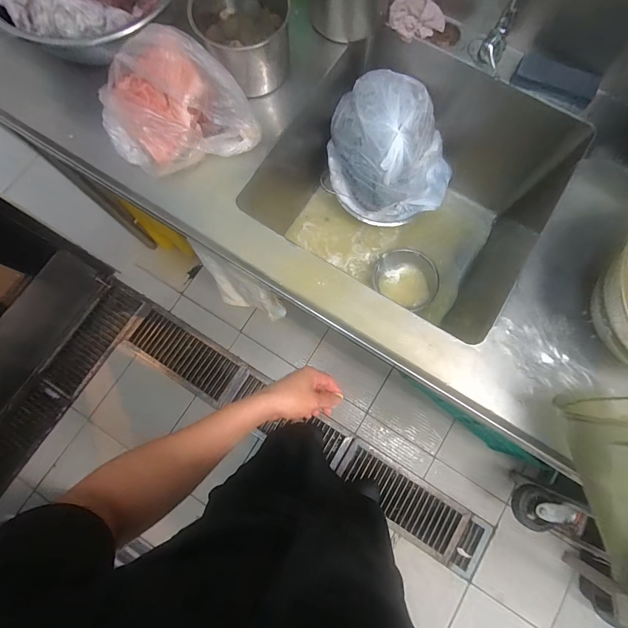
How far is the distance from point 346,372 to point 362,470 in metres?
0.378

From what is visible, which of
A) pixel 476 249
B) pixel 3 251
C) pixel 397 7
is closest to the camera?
pixel 397 7

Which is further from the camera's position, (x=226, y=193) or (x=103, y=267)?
(x=103, y=267)

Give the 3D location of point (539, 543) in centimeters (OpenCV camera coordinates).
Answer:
(82.8, 84.1, 126.9)

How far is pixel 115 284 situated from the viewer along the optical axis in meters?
1.497

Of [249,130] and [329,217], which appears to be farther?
[329,217]

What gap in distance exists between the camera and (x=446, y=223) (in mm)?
1009

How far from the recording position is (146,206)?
0.659 metres

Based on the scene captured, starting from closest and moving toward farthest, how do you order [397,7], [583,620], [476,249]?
[397,7] → [476,249] → [583,620]

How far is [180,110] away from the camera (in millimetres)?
590

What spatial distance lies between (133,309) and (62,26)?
1.078 metres

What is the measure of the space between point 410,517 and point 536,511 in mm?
434

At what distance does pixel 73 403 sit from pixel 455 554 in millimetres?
1585

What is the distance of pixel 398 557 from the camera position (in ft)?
4.140

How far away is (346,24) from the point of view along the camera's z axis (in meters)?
0.696

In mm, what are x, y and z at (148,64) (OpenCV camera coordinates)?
(-279, -419, 581)

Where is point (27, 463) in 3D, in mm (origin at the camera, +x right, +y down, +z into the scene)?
(-1055, 550, 1273)

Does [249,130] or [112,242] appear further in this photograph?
[112,242]

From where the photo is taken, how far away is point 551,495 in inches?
41.60

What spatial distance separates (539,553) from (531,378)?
116.0 cm

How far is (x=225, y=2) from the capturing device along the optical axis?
2.062ft

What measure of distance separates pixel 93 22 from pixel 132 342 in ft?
3.710

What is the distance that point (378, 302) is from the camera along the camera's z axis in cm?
58.6
